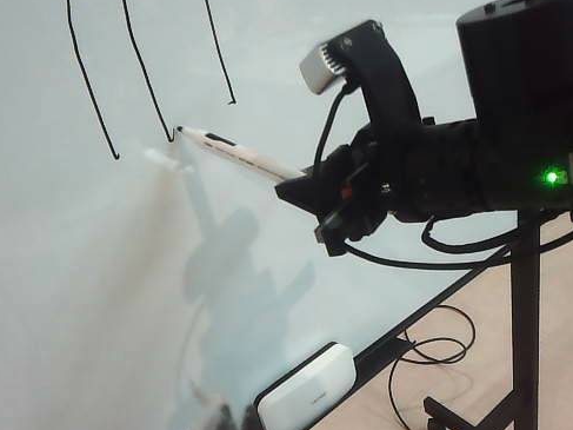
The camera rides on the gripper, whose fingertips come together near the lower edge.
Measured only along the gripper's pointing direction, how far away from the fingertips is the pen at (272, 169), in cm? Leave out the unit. 30.2
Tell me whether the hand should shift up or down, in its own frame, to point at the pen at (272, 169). down
